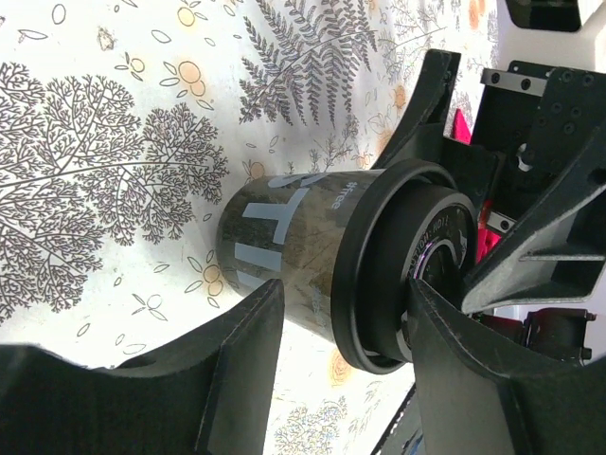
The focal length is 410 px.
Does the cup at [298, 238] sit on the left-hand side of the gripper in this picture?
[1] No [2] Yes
[2]

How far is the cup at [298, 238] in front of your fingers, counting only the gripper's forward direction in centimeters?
2.2 centimeters

